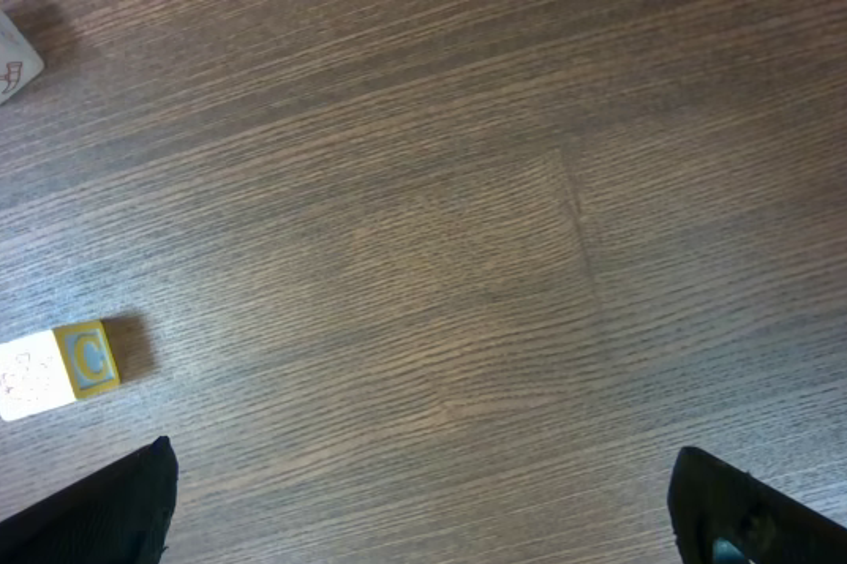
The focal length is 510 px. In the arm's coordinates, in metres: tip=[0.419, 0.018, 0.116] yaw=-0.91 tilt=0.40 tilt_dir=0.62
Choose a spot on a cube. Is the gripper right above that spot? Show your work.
Cube: pixel (51, 368)
Going straight down, the gripper lands at: (418, 355)
Gap right in the image ~ -0.140 m
Gap up in the image ~ -0.003 m
Image right, in the arm's axes = (cos(yaw), sin(yaw)) = (cos(-0.91), sin(-0.91)) = (0.614, -0.790)
Image up, in the arm's axes = (-sin(yaw), cos(yaw)) = (0.790, 0.614)
Move = gap right * image right + gap up * image up = -0.140 * (0.614, -0.790) + (-0.003) * (0.790, 0.614) = (-0.088, 0.109) m
Goal = tip + move = (0.419, 0.018) + (-0.088, 0.109) = (0.331, 0.127) m
Distance to move = sqrt((-0.088)**2 + 0.109**2) = 0.140 m
Lined up (within 0.02 m)? 0.140 >= 0.02, so no
